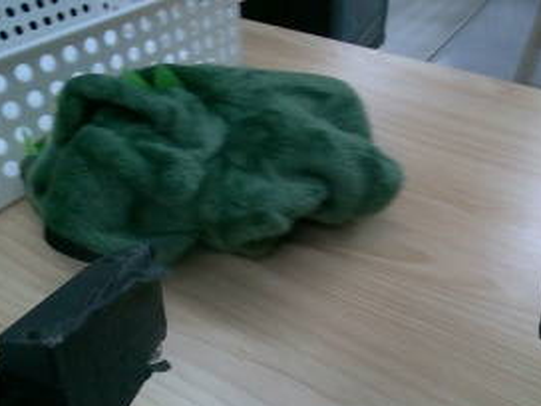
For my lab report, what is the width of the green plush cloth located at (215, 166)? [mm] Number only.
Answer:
93
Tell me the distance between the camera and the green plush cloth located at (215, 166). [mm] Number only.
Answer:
200
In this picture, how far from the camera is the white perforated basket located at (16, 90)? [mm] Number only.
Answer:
243
